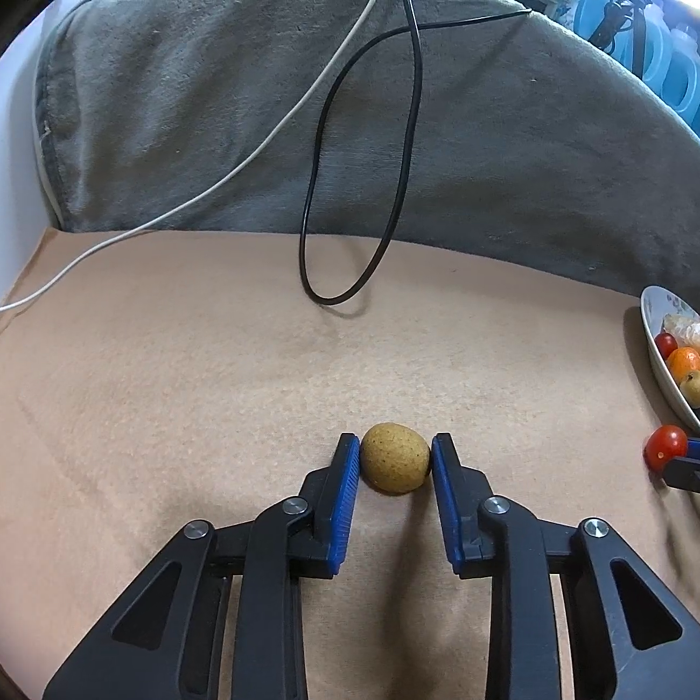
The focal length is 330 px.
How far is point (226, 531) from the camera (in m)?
0.069
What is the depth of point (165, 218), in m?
0.172
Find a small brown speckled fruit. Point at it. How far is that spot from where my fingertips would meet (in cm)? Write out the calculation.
Where the fingertips would meet: pixel (396, 444), depth ≈ 13.1 cm
Small brown speckled fruit: pixel (394, 456), depth ≈ 10.9 cm
Ahead = object depth − fingertip depth = 10.9 − 13.1 = -2.2 cm
Right of the fingertips ≈ 0.0 cm
Down from the fingertips ≈ -0.1 cm
Distance = √(ahead² + right² + down²) = √((-2.2)² + 0.0² + (-0.1)²) = 2.2 cm
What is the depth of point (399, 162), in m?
0.174
